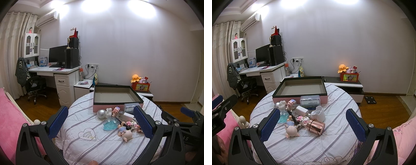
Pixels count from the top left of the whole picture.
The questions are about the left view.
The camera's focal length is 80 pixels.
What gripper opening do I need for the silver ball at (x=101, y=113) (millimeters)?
37 millimeters
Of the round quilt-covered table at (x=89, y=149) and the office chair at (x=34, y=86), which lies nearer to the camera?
the round quilt-covered table
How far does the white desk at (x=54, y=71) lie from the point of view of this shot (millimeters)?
1160 millimeters
